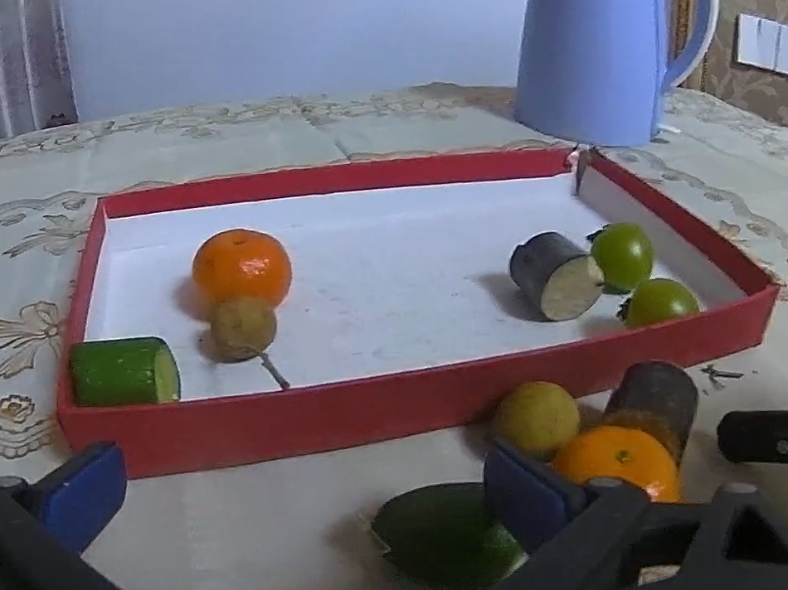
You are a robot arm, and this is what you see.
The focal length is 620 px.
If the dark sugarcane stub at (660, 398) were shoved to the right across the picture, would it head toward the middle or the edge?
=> the edge
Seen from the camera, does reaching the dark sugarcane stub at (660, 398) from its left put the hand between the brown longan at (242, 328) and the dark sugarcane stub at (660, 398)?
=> yes
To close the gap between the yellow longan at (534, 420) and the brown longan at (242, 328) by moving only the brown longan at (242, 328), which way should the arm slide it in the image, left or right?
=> right
